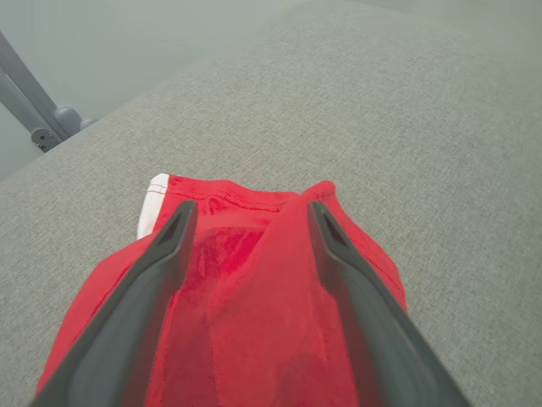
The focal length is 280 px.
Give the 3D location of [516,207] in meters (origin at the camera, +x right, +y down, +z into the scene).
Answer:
(0.177, 0.003, 0.211)

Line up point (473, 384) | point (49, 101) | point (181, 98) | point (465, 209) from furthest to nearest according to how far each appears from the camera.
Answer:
point (49, 101) > point (181, 98) > point (465, 209) > point (473, 384)

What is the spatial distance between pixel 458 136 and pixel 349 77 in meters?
0.12

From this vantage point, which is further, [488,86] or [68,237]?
[488,86]

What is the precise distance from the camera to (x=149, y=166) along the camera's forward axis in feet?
0.75

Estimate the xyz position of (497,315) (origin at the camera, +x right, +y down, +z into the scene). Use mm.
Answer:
(134, 67, 173)

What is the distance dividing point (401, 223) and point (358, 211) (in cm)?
2.9

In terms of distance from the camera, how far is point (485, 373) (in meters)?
0.16

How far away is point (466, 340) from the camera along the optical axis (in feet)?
0.54

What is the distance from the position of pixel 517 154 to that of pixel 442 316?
0.525 feet

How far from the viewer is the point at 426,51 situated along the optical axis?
0.31m

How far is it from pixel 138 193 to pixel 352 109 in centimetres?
20.6

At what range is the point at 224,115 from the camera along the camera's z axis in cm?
26.3

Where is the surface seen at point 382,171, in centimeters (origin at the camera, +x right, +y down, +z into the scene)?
(8.7, -2.5, 22.5)

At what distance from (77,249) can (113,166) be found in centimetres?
7.7

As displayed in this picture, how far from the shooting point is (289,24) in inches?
13.72

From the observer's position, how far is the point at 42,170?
0.713 ft

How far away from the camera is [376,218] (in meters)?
0.20

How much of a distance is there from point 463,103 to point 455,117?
0.074 feet

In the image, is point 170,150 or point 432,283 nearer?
point 432,283

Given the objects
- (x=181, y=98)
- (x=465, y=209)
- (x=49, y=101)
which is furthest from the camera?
(x=49, y=101)

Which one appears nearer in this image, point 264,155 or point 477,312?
point 477,312

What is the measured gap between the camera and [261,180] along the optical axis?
219 mm
